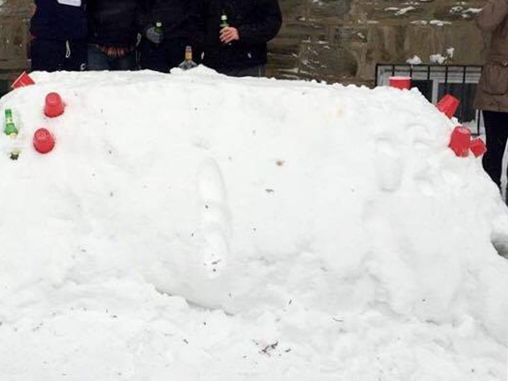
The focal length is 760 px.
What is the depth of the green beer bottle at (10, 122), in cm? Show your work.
Edge pixels: (10, 108), (10, 136)
Real size ≈ 14.3 cm
Apparent size = 136 − 108 = 28 px
Distance from the camera = focal length × real size / apparent size = 760 × 14.3 / 28 = 388.1 cm
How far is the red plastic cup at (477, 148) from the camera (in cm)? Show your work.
Edge pixels: (477, 136), (477, 157)
Real size ≈ 10.6 cm
Apparent size = 157 − 136 = 21 px
Distance from the camera = focal length × real size / apparent size = 760 × 10.6 / 21 = 383.6 cm
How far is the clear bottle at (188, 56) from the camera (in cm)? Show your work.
Edge pixels: (187, 45), (187, 70)
Real size ≈ 17.1 cm
Apparent size = 70 − 45 = 25 px
Distance from the camera = focal length × real size / apparent size = 760 × 17.1 / 25 = 519.8 cm
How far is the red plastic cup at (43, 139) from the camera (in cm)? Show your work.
Edge pixels: (43, 127), (43, 154)
Real size ≈ 12.9 cm
Apparent size = 154 − 127 = 27 px
Distance from the camera = focal length × real size / apparent size = 760 × 12.9 / 27 = 363.1 cm
